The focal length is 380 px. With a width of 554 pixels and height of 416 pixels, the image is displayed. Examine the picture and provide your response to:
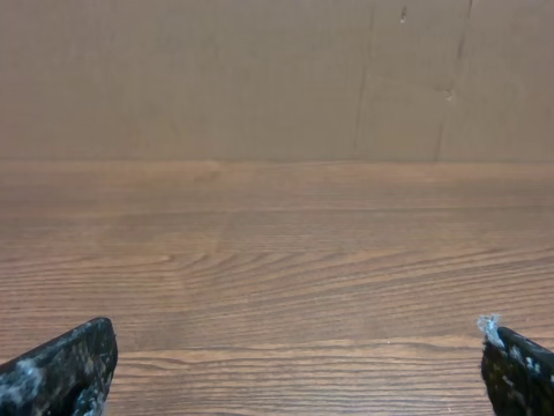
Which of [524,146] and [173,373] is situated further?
[524,146]

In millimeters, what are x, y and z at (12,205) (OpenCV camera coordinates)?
(-330, -4, 491)

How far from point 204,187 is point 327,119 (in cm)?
22.2

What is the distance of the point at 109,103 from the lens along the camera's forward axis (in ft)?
1.894

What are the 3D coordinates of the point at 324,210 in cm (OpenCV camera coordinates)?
(6.2, 0.4, 48.3)

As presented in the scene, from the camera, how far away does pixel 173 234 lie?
0.439m

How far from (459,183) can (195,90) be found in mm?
425

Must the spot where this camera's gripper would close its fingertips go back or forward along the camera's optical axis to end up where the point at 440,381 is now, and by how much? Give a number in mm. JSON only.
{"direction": "forward", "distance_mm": 175}

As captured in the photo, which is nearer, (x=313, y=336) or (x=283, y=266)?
(x=313, y=336)

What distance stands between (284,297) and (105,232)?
0.743 feet

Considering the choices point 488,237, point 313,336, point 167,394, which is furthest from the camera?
point 488,237

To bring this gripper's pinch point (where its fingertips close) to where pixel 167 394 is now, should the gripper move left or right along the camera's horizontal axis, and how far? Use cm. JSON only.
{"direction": "left", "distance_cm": 8.3}

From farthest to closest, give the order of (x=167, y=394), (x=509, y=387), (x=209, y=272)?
(x=209, y=272) > (x=167, y=394) > (x=509, y=387)

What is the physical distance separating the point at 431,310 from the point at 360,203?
195mm

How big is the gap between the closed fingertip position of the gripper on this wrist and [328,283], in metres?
0.276

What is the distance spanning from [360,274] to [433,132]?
0.354 metres

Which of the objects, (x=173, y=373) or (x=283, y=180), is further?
(x=283, y=180)

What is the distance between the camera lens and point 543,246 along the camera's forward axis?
0.414 meters

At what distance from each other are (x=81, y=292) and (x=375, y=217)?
0.331m

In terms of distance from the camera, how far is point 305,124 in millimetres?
601

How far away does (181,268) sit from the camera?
1.265ft

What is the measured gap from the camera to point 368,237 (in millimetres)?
431

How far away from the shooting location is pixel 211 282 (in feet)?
1.202

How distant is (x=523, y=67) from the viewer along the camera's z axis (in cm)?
56.2

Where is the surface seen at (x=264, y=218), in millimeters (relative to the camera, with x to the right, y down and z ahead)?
(-14, 14, 466)

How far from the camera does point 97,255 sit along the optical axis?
40.3 centimetres

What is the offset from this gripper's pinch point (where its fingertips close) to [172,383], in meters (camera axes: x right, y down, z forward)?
(-0.081, 0.092, 0.181)
